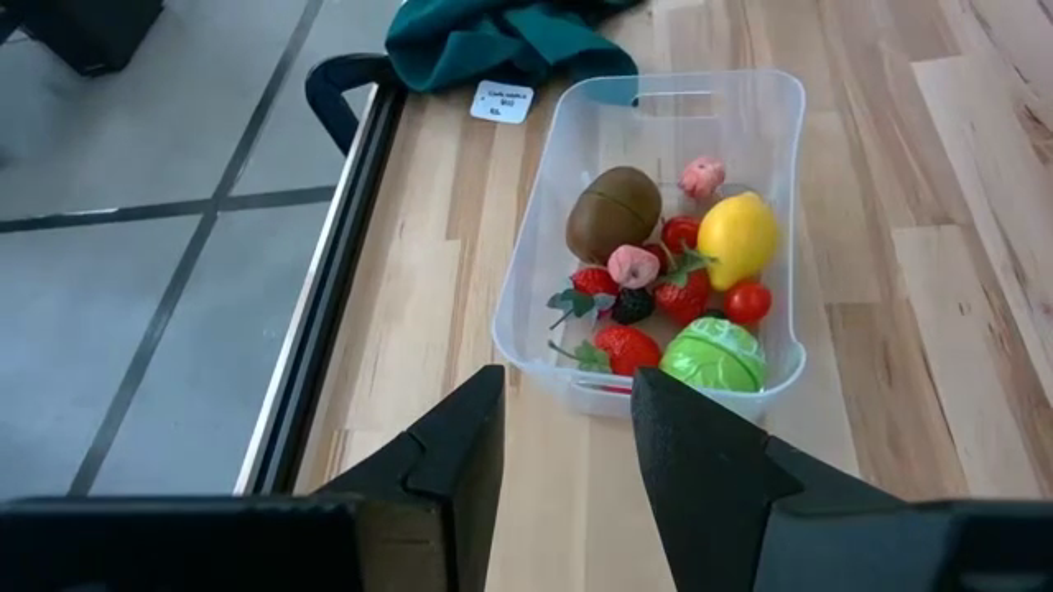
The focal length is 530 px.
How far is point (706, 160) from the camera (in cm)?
33.7
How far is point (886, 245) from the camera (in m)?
0.31
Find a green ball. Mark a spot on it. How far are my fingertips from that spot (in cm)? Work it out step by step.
Where the fingertips would meet: pixel (579, 395), depth ≈ 11.0 cm
Green ball: pixel (716, 357), depth ≈ 24.3 cm
Ahead = object depth - fingertip depth = 24.3 - 11.0 = 13.3 cm
Right of the fingertips ≈ 7.5 cm
Down from the fingertips ≈ 0.6 cm
Distance = √(ahead² + right² + down²) = √(13.3² + 7.5² + 0.6²) = 15.3 cm
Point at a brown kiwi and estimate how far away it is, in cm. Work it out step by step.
Pixel: (612, 211)
Edges: (576, 254), (650, 180)
Apparent span = √((650 - 576)² + (254 - 180)²) = 105 px
True span ≈ 6.3 cm
Depth = focal length · true span / apparent span = 530 · 6.3 / 105 = 31.8 cm
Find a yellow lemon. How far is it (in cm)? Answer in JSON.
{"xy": [736, 239], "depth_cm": 28.8}
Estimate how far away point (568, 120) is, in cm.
36.8
